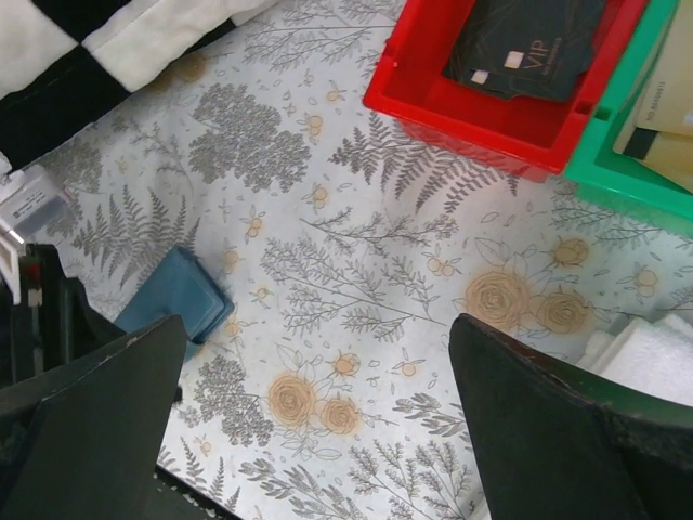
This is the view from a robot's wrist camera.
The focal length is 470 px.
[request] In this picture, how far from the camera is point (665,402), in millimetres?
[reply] 83
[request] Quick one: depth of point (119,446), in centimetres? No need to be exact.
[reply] 10
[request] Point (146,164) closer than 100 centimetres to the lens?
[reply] Yes.
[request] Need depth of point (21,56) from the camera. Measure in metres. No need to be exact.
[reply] 0.33
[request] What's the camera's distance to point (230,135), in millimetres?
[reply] 405
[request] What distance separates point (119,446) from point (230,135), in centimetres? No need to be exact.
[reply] 34
